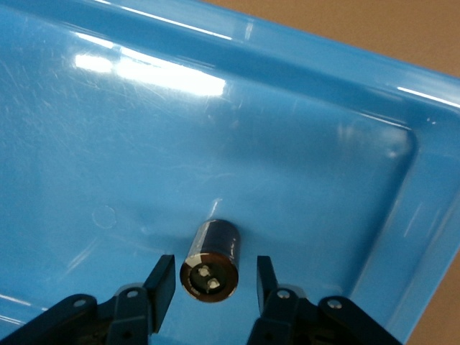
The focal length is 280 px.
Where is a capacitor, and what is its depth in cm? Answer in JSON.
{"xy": [208, 262], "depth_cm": 13.8}
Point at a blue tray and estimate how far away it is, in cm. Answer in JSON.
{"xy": [323, 93], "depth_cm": 15.0}
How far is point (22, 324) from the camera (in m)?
0.209
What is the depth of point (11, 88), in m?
0.166
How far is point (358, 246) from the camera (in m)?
0.176
